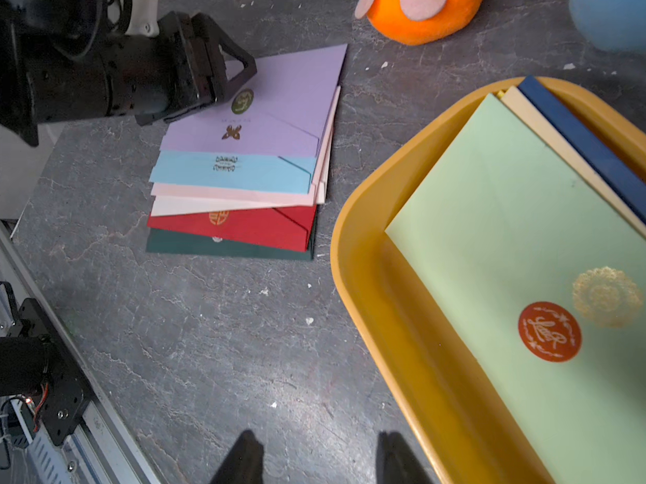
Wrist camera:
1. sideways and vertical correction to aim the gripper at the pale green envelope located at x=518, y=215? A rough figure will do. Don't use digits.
one hundred one millimetres to the right, twenty millimetres up
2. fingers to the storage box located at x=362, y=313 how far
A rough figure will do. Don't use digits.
one hundred sixteen millimetres
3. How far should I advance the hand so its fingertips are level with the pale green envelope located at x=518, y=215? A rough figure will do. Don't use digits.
one hundred ten millimetres
